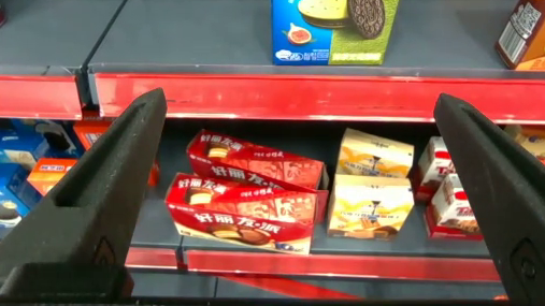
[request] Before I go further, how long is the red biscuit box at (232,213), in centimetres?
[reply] ~22.9 cm
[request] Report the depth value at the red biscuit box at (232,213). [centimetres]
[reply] ~54.0 cm
